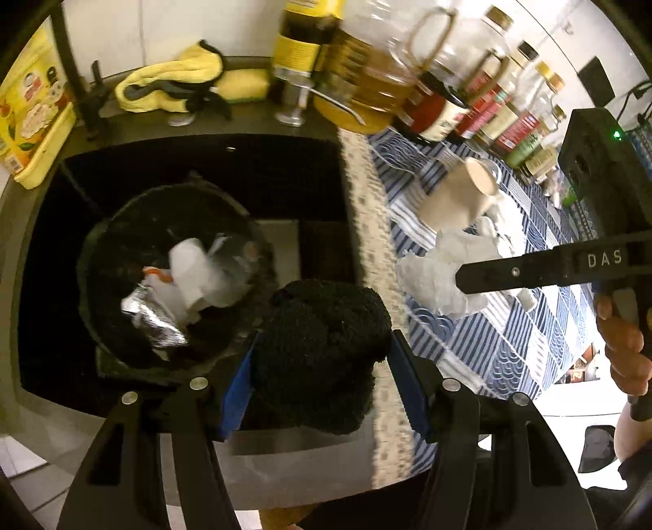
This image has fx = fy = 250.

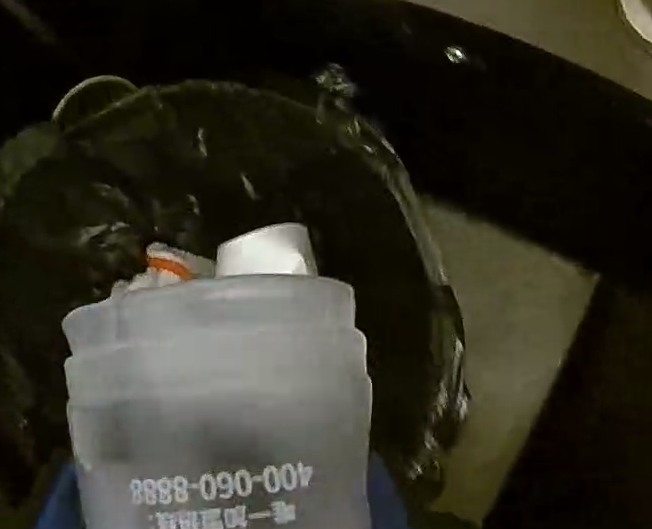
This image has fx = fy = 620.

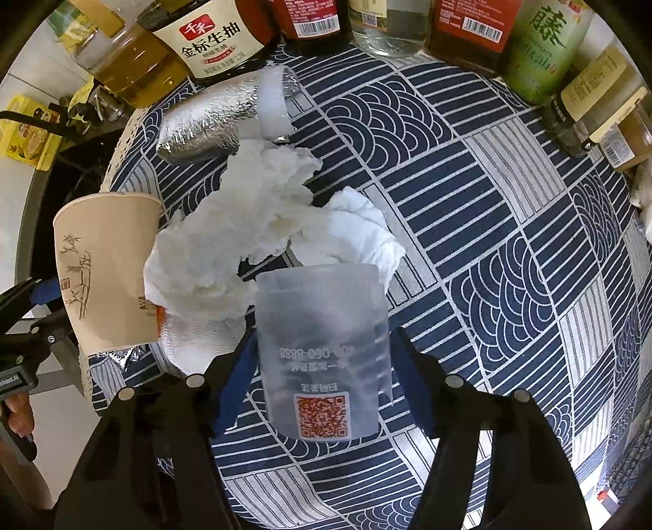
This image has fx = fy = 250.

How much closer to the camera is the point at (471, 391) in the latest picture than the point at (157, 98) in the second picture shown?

20.7cm

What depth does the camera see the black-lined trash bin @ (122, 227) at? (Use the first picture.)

24.6cm

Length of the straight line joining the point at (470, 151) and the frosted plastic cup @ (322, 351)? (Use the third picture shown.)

15.9cm

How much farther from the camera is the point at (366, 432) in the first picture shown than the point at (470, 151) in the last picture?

5.1cm

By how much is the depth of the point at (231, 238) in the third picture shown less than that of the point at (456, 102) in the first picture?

12.9cm

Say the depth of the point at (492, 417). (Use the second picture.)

34.6cm

